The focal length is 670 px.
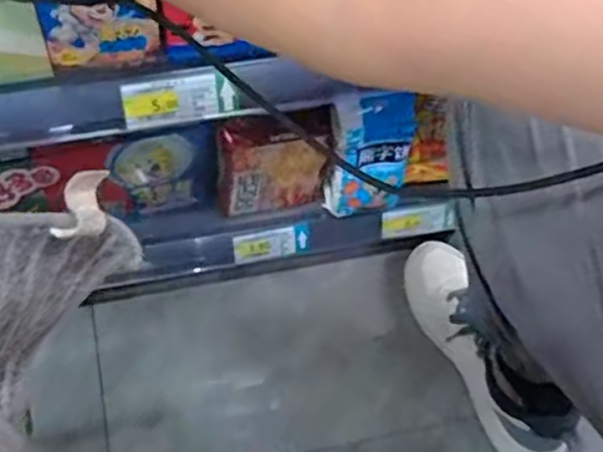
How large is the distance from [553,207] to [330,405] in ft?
1.559

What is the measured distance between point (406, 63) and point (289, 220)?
54.8 centimetres

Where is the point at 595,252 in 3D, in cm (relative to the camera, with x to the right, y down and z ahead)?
(17.2, 1.6, 41.2)

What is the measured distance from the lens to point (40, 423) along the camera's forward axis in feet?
2.320

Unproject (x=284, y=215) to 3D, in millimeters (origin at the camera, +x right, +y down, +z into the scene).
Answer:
(-22, -11, 787)

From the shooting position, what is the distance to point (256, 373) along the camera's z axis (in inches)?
32.35

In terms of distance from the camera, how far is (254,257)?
791 mm

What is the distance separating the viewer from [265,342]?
842 millimetres

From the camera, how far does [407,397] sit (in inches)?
32.62

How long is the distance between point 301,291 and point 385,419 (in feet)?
0.617

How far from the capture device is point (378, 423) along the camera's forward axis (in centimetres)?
81.2

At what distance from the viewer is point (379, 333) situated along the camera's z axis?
0.854 m

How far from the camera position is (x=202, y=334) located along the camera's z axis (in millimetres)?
833

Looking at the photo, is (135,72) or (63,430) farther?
(63,430)

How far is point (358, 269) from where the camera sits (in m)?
0.875

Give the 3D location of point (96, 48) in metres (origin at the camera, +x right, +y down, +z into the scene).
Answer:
(-0.156, -0.134, 0.491)

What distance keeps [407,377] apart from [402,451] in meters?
0.090

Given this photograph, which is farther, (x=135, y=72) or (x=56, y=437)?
(x=56, y=437)

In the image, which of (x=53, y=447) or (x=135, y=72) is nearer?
(x=135, y=72)

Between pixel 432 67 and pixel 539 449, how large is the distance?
0.625 m

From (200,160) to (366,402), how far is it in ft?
1.191
